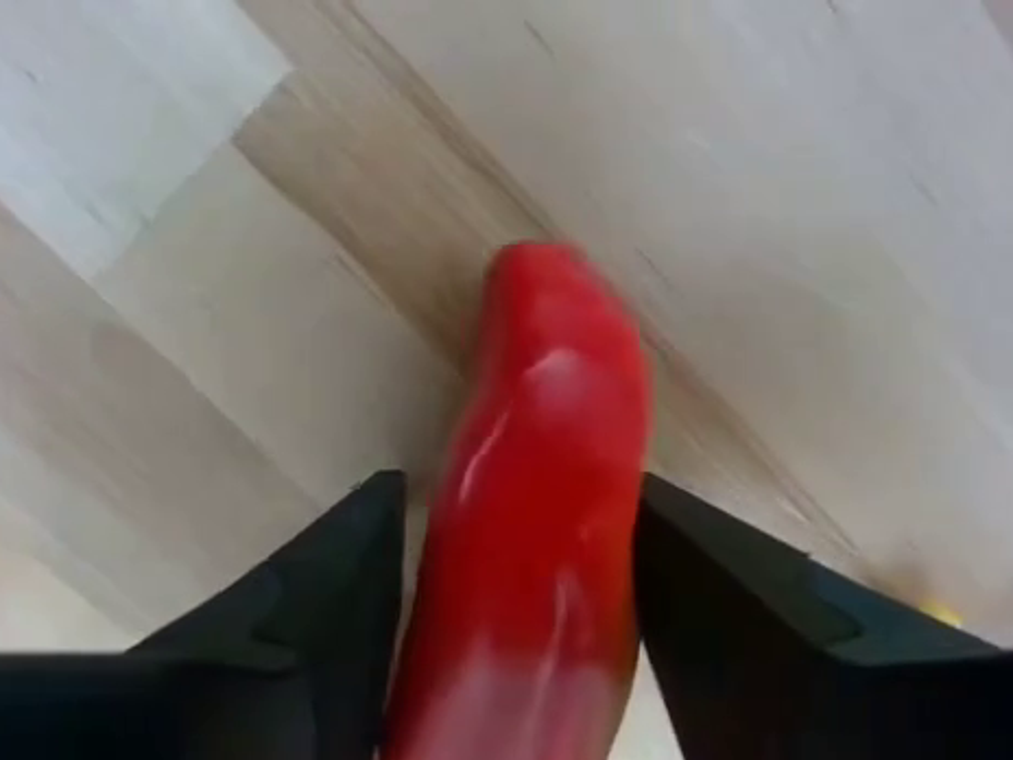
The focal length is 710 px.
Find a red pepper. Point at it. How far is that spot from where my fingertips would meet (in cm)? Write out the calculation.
Where the fingertips would meet: at (530, 507), depth ≈ 10.9 cm
Red pepper: at (516, 667), depth ≈ 8.0 cm
Forward = object depth - fingertip depth = 8.0 - 10.9 = -2.9 cm
Right of the fingertips ≈ -0.4 cm
Down from the fingertips ≈ 1.3 cm
Total distance = sqrt(forward^2 + right^2 + down^2) = sqrt((-2.9)^2 + (-0.4)^2 + 1.3^2) = 3.2 cm
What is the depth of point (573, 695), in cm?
8.3
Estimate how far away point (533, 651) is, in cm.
8.0
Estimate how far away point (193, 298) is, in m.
0.102
